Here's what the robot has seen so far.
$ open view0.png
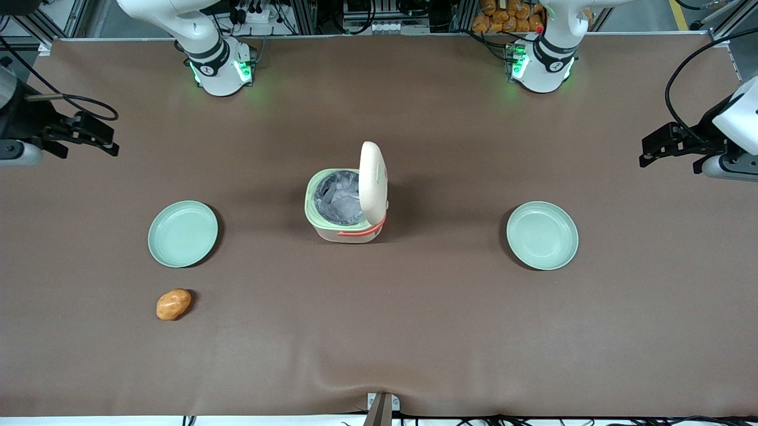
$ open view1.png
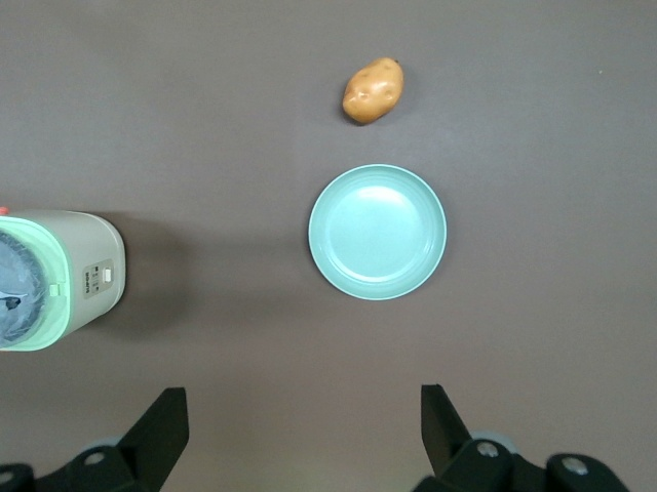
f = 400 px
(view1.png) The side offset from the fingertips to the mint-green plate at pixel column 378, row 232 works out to 7.5 cm to the right.
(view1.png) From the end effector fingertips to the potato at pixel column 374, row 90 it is 44.9 cm.
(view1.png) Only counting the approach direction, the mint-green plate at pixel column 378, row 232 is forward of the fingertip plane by 44.3 cm.
